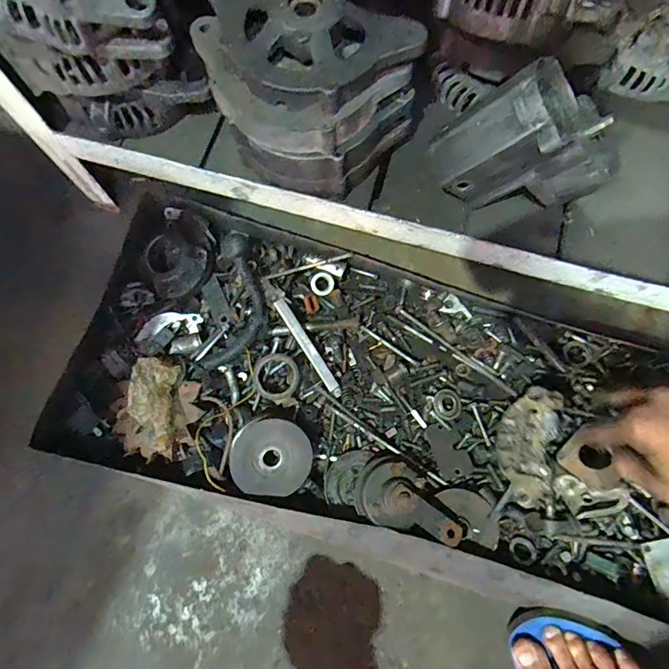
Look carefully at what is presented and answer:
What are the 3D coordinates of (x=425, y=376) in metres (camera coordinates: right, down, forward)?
(0.103, 0.048, 0.494)

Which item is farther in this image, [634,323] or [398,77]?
[634,323]

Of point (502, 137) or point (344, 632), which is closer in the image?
point (502, 137)

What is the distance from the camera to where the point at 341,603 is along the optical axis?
45.0 centimetres

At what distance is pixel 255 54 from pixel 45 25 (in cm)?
16.5

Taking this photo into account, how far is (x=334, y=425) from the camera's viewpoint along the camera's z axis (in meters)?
0.479

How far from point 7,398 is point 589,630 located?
74.2 cm

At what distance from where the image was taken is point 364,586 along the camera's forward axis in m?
0.452

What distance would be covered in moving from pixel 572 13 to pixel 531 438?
39.3 centimetres

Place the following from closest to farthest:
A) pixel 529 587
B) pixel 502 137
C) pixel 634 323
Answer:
pixel 502 137
pixel 529 587
pixel 634 323

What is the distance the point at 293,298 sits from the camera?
1.672 feet

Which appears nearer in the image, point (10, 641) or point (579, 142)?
point (579, 142)

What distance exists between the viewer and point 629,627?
401 millimetres

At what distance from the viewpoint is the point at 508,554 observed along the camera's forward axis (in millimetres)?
425

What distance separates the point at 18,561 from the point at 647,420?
605 mm

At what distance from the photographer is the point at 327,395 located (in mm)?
476

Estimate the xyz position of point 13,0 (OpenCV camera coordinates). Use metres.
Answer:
(-0.241, -0.251, 0.325)

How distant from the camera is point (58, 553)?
18.27 inches

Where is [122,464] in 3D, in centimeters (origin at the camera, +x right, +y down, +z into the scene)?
(-23.2, 14.3, 47.4)

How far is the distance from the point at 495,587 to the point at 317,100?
0.478 metres

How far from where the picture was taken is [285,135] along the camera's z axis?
0.362 metres

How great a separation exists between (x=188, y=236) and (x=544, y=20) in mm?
400

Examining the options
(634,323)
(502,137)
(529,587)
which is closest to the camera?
(502,137)
